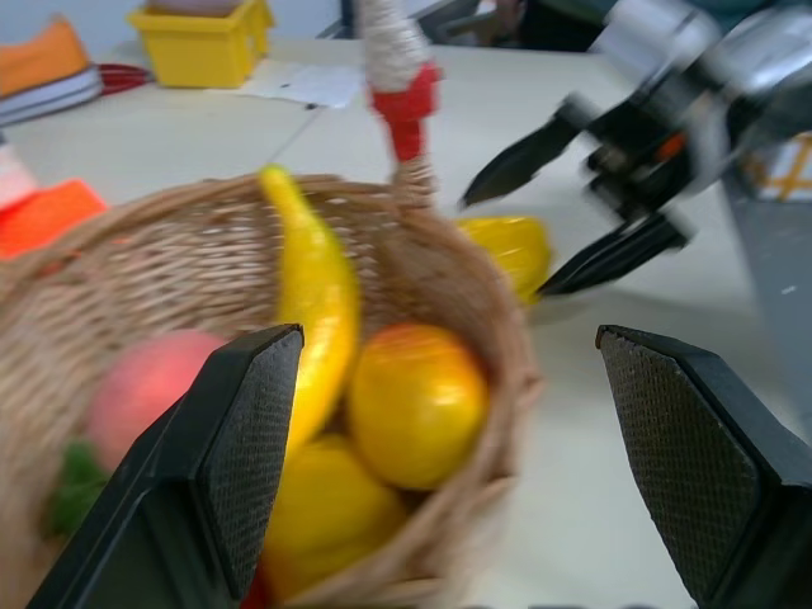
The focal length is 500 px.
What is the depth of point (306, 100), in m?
0.564
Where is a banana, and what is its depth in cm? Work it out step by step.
Pixel: (320, 298)
Edge pixels: (278, 311), (359, 303)
Size in the image = sqrt((359 - 278)^2 + (311 - 303)^2) = 81 px
Real size ≈ 3.4 cm
Depth = focal length * real size / size in the image = 500 * 3.4 / 81 = 21.0 cm
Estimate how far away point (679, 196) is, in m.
0.265
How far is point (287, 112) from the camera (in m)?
0.542
